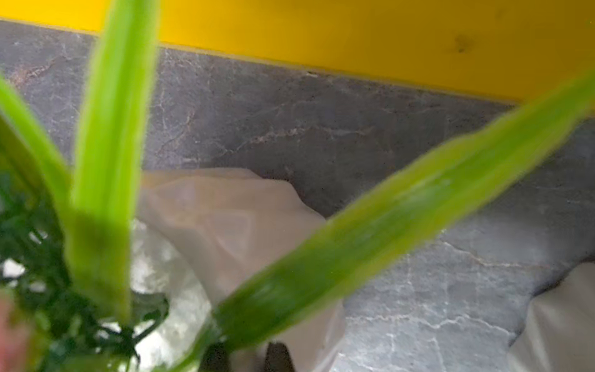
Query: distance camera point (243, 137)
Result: Looks like 19.4 centimetres.
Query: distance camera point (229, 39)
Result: Looks like 18.4 centimetres.
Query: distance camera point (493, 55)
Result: Looks like 15.9 centimetres.
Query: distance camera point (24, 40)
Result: Looks like 22.6 centimetres.
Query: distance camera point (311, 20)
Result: Looks like 17.4 centimetres.
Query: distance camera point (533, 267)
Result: Looks like 17.0 centimetres.
